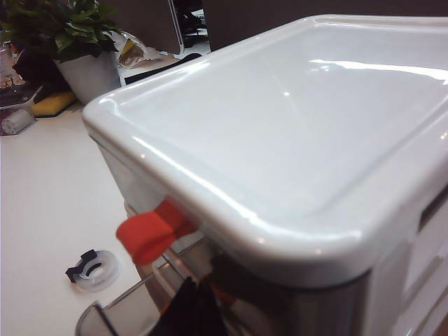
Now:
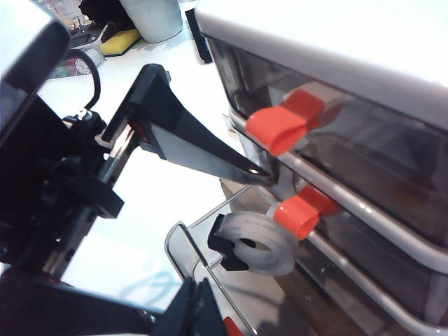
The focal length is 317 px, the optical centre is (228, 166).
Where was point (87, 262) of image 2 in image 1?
out of view
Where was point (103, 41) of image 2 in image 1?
[35, 102]
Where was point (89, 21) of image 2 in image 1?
[23, 81]
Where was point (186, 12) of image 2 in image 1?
[126, 78]
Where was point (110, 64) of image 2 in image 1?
[41, 125]
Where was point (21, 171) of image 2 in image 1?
out of view
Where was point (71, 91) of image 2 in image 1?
out of view
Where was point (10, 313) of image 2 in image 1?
out of view
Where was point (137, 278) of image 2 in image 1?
out of view
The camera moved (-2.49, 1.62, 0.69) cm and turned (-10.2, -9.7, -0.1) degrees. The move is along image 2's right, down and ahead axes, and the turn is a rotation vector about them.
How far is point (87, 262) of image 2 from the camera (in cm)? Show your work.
In image 1: out of view, so can't triangulate
Estimated depth: about 38.4 cm
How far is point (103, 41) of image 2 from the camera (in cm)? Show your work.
In image 1: (35, 102)
Lens distortion: small
Corrected for the turn = (35, 102) rotated by (10.2, 9.7, 0.1) degrees = (95, 48)
Shift in x = 95 - 103 = -8 px, too small to triangulate
Estimated depth: about 91.8 cm
